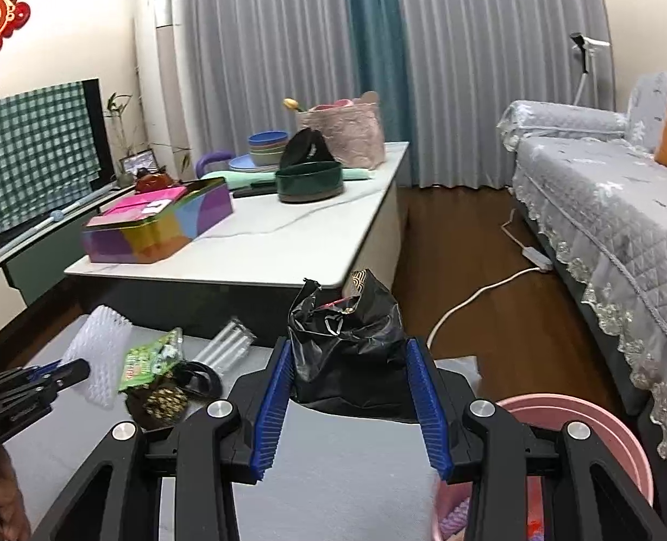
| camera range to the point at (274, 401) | 91 millimeters. |
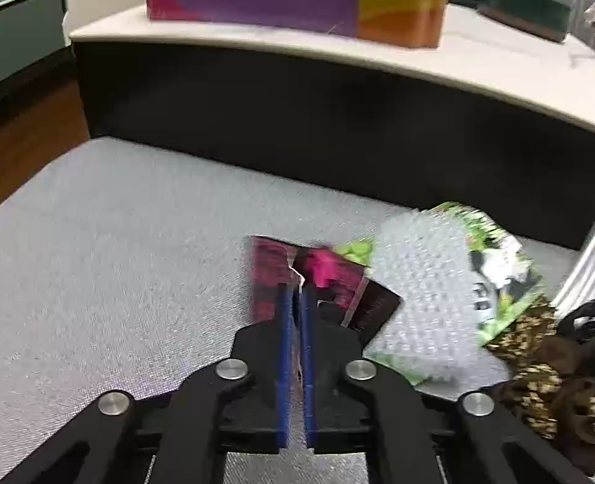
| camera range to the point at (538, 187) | 213 millimeters. |
